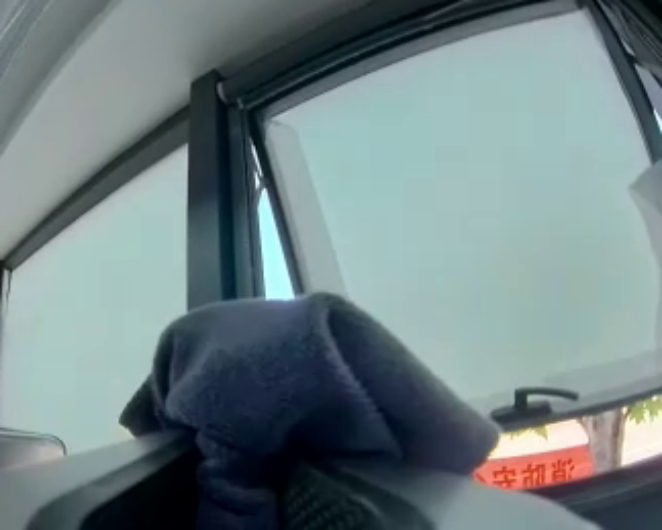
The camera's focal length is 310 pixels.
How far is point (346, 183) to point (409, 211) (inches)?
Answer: Approx. 6 in.
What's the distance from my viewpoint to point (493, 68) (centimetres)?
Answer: Approx. 58 cm.
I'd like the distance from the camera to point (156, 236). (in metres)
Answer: Approx. 0.75 m.
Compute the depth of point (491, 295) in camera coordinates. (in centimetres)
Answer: Approx. 60 cm.
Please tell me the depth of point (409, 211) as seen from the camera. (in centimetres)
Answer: Approx. 63 cm.
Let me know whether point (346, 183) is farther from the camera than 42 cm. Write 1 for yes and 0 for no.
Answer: 1
